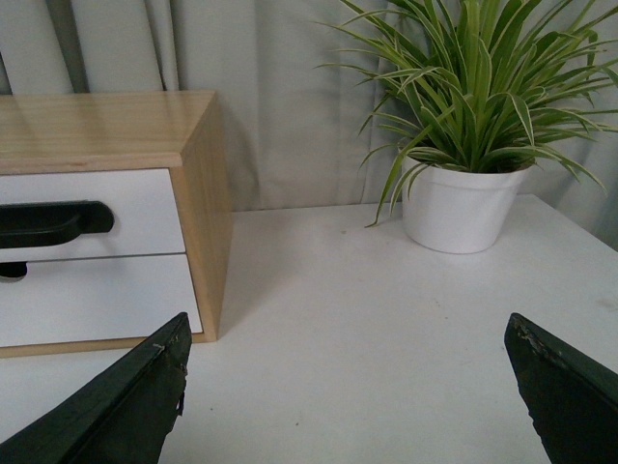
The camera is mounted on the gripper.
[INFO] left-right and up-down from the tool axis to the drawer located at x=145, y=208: left 14.5 cm, down 6.9 cm
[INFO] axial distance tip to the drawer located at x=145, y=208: 21.1 cm
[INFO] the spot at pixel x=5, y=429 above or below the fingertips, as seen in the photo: below
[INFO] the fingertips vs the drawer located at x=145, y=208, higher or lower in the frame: lower
